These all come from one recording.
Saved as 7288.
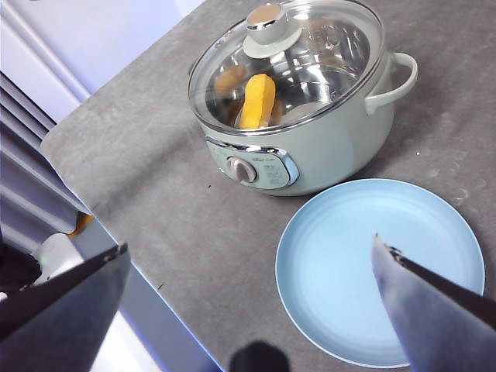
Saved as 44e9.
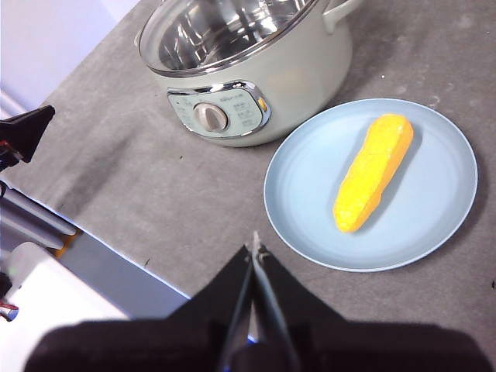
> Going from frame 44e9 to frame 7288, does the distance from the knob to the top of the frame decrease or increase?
Increase
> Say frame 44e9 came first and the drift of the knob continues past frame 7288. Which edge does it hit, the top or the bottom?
The bottom
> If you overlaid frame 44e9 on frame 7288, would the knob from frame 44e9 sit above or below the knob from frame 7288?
Above
